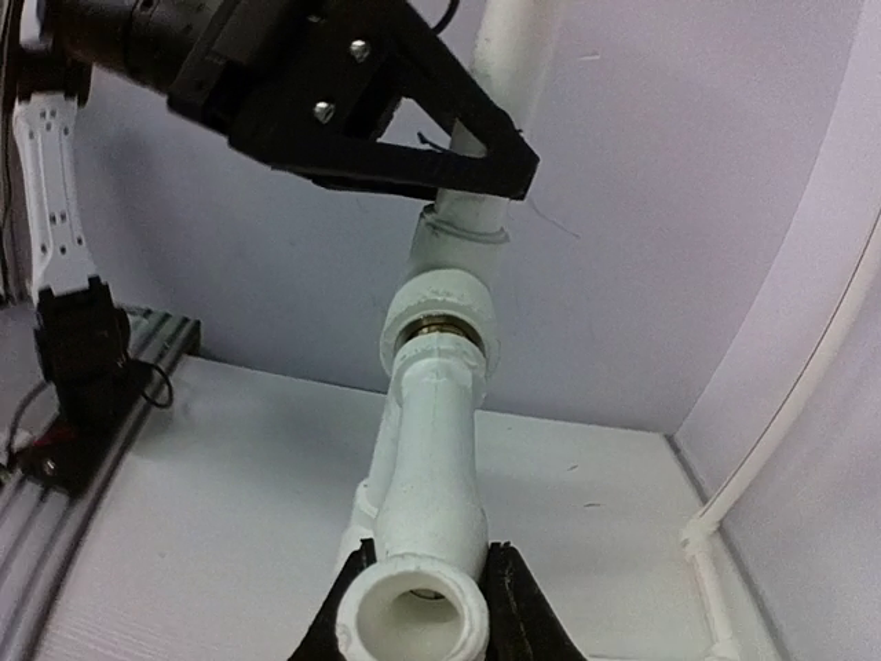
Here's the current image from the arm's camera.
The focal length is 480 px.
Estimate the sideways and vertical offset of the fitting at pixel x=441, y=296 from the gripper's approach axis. right: 0.1cm; up: 3.2cm
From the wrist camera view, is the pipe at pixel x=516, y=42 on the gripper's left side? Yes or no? no
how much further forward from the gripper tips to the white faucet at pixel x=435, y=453 about 1.8cm
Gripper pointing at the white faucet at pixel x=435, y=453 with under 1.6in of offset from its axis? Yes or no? yes
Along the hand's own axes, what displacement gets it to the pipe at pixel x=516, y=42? right: 2.6cm; up: 11.2cm; forward: 9.9cm
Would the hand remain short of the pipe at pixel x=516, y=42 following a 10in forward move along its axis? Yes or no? no
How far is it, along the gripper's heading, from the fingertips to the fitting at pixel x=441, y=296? about 7.4cm
